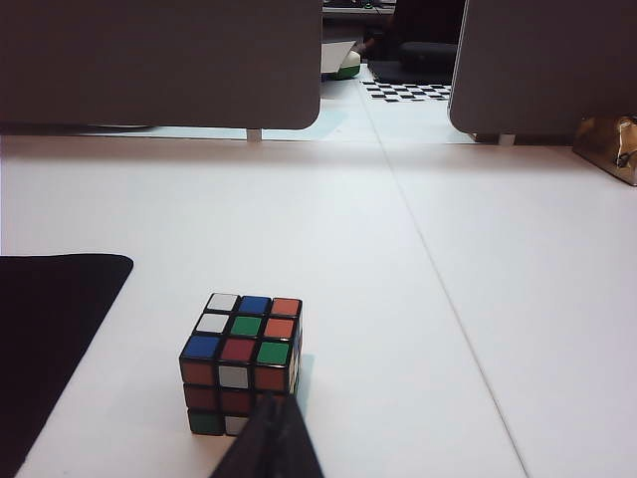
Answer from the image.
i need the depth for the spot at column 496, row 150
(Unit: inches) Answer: about 27.7 in
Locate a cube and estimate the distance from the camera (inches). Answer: column 245, row 359, 9.2 in
